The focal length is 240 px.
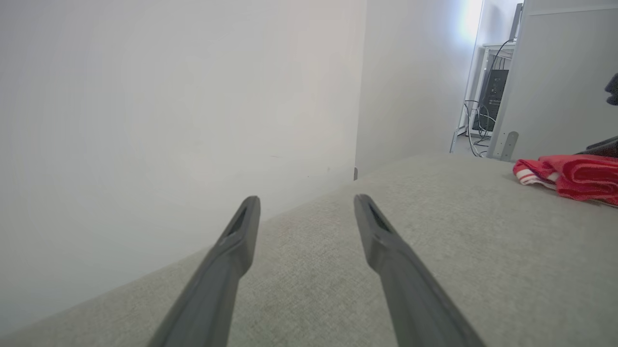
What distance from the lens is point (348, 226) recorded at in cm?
26.1

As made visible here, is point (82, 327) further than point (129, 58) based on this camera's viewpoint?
No

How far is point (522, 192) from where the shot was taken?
31.6 cm

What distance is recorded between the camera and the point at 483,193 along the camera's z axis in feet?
1.045

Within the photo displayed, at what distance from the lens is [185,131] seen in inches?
13.57

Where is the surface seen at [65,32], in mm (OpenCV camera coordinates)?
(-246, -136, 229)

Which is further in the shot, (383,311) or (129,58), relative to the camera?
(129,58)

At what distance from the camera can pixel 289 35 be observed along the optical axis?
41.6 centimetres

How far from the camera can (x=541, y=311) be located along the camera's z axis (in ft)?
0.495

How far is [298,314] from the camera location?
15.9 centimetres

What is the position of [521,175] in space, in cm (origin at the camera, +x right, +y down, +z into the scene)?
(31.9, 1.5, 34.7)

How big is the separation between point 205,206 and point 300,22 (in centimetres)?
35.9

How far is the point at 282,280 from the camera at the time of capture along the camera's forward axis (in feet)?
0.620

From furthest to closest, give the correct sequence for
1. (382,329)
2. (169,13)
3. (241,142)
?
1. (241,142)
2. (169,13)
3. (382,329)

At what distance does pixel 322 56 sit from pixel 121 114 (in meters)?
0.362

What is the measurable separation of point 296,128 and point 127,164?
29.1 cm

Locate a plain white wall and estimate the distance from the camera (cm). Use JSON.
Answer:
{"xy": [169, 96], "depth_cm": 31.8}

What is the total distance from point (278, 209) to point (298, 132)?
0.552 feet
